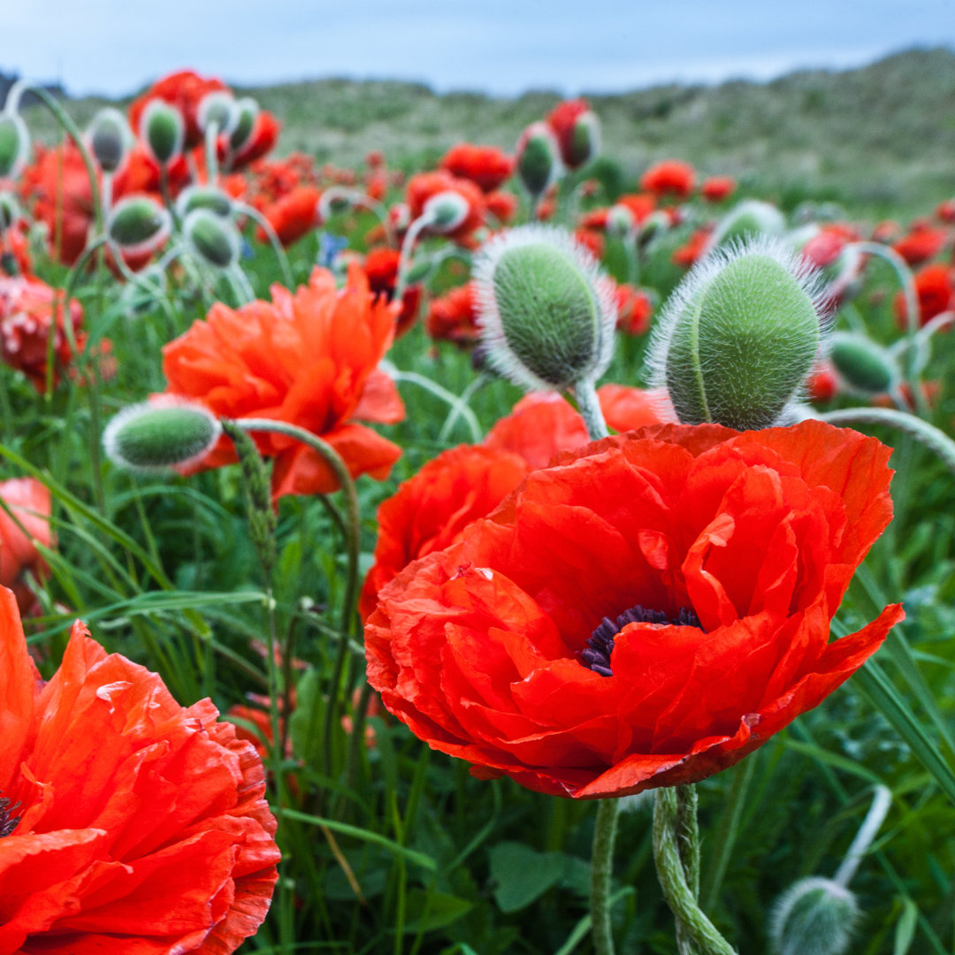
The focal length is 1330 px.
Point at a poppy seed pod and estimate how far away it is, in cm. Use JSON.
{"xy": [739, 336], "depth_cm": 29.7}
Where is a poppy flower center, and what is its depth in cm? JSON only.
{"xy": [612, 629], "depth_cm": 29.4}
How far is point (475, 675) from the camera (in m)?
0.259
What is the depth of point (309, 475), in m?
0.391
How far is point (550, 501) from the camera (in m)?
0.275
